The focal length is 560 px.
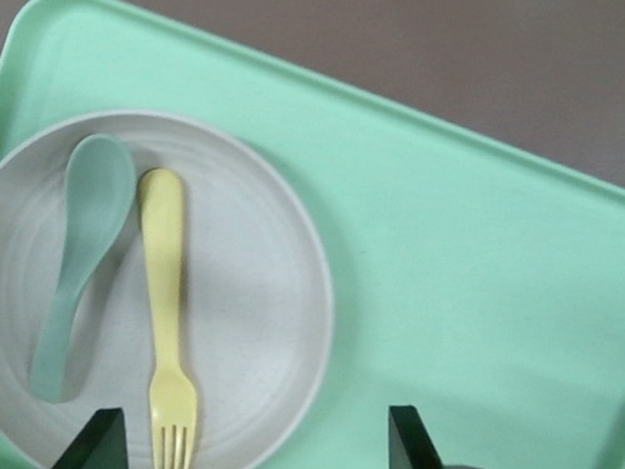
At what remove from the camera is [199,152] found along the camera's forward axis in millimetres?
276

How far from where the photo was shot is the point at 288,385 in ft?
0.953

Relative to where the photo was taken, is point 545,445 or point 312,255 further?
point 545,445

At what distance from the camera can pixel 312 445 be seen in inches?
11.83

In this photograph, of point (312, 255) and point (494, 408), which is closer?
point (312, 255)

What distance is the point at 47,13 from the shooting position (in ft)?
0.915

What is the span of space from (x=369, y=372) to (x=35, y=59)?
24.2cm

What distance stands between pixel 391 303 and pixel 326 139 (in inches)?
3.63

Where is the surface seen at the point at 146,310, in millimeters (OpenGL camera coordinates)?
(-88, -41, -293)

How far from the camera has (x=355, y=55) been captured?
0.935 ft

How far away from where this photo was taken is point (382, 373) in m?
0.296

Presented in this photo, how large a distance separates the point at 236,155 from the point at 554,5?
17.7 centimetres

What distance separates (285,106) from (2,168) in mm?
143

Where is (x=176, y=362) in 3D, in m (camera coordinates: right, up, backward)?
(-0.071, -0.067, -0.290)

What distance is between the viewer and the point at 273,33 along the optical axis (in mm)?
285

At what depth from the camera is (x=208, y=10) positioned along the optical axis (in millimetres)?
285

